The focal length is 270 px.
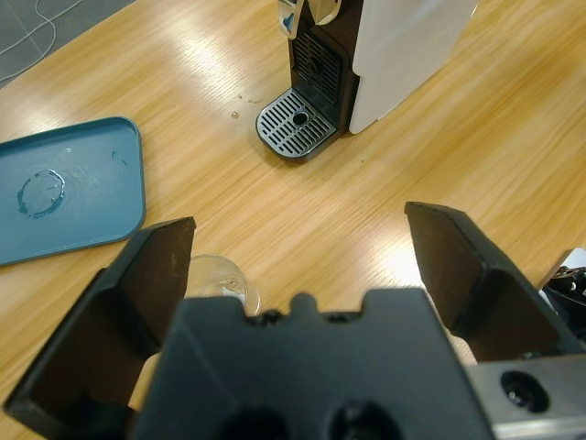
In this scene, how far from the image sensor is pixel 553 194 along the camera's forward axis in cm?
32.7

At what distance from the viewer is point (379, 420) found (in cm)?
4.1

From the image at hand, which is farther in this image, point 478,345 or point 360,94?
point 360,94

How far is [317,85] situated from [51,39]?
6.525 feet

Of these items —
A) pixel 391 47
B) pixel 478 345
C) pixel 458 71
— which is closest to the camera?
pixel 478 345

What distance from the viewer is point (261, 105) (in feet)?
1.209

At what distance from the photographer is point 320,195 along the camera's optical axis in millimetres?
333

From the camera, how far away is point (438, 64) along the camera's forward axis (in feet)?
1.156

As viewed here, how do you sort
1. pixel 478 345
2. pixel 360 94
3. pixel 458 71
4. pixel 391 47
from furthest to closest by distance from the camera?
1. pixel 458 71
2. pixel 360 94
3. pixel 391 47
4. pixel 478 345

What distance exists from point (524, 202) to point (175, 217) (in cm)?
42.2

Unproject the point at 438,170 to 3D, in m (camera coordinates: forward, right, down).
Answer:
(0.339, 0.174, -0.084)

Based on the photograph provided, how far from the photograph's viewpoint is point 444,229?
0.092 m

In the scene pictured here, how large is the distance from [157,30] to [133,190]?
10.36 inches

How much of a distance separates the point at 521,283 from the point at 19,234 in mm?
475

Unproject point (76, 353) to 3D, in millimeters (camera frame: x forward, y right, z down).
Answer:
(61, -51, 26)

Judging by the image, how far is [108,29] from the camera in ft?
1.338

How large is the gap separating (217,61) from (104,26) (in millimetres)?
202

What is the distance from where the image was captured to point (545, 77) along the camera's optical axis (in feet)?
1.221

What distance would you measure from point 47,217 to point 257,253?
26.6 centimetres

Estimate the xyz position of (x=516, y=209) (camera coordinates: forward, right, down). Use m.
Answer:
(0.323, 0.261, -0.034)

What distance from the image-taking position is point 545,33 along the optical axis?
39.5 cm

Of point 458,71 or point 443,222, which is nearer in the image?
point 443,222
